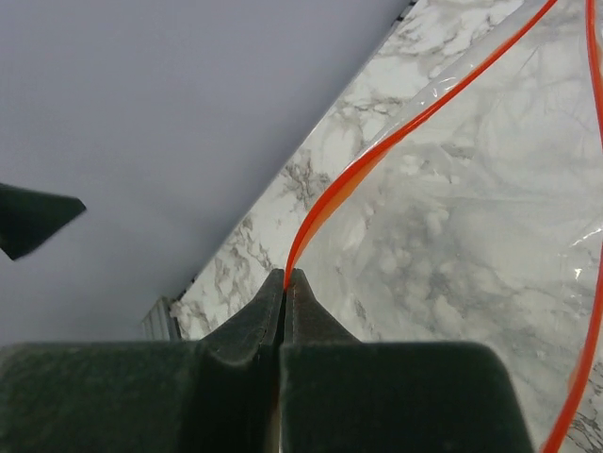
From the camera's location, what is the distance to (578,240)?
30.6cm

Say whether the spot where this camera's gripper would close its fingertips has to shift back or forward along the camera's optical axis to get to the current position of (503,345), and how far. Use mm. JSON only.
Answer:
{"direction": "forward", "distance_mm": 164}

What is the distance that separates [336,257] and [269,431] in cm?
41.7

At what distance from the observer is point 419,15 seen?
0.559 m

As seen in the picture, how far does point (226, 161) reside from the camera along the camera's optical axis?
650 millimetres

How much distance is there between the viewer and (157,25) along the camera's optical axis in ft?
1.652

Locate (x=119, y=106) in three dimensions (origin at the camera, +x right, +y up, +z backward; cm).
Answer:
(-27.0, 17.8, -53.6)

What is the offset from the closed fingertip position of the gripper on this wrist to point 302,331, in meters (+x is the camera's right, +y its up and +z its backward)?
(0.006, -0.004, 0.066)

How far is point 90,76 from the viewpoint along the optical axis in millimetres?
503

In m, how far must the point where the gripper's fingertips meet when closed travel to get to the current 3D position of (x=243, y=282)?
0.457

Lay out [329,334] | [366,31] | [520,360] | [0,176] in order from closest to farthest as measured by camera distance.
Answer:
1. [329,334]
2. [520,360]
3. [0,176]
4. [366,31]

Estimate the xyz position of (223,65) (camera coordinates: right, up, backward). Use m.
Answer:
(-0.123, 0.250, -0.565)

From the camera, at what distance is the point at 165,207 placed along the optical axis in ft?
2.135

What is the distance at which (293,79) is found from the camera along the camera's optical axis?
62.0cm

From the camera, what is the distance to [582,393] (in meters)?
0.268

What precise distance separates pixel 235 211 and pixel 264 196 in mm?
90

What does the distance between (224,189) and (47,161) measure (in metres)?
0.272

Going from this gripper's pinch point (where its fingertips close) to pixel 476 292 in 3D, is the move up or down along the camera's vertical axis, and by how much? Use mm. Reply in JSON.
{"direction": "down", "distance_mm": 40}

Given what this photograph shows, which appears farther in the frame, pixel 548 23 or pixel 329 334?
pixel 548 23

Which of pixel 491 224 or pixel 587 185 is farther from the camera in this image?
pixel 491 224

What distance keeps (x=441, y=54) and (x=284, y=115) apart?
27.0cm

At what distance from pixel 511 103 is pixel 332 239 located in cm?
26.1

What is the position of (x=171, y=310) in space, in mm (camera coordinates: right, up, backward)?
(-264, -163, -731)

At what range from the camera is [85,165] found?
56.1cm

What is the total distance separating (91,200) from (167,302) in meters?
0.262

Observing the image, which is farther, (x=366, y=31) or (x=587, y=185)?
(x=366, y=31)

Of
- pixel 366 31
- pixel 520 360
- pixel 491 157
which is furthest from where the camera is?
pixel 366 31
